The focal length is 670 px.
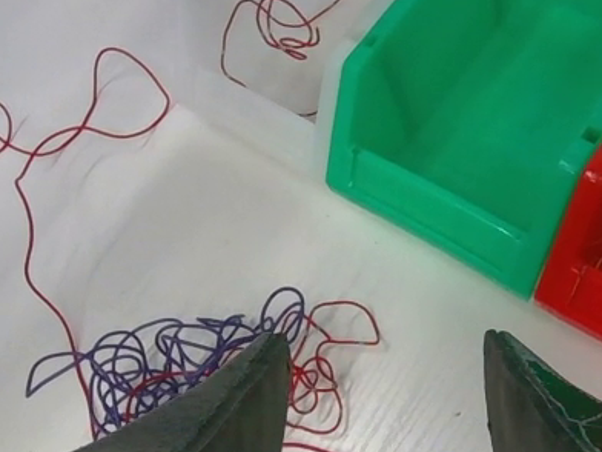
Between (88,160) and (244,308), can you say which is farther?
(88,160)

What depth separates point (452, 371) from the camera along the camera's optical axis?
30.5 cm

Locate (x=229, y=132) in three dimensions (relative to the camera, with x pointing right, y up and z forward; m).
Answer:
(-0.042, 0.056, 0.421)

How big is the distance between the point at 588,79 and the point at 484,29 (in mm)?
63

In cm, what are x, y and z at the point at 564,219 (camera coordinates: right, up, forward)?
(10.5, 0.3, 25.3)

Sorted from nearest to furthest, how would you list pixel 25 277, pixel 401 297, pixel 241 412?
pixel 241 412, pixel 401 297, pixel 25 277

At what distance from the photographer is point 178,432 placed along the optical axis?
0.295ft

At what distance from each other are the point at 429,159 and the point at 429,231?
0.215ft

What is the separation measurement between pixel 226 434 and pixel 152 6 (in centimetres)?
45.4

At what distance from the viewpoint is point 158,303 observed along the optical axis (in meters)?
0.383

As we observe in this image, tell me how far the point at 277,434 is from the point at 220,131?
1.021 feet

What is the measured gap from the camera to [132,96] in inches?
18.30

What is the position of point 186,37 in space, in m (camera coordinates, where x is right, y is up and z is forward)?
(-0.061, 0.102, 0.381)

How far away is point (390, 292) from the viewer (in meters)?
0.334

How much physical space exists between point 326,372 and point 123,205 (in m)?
0.176

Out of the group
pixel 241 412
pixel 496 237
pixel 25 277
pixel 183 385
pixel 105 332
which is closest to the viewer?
pixel 241 412

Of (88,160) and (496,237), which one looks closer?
(496,237)

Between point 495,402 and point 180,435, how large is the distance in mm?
69

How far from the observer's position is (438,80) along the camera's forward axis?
35.3 cm

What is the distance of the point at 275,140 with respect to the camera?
36.2cm

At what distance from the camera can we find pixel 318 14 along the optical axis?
1.433 ft

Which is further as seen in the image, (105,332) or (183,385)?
(105,332)

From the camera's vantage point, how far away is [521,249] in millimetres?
273
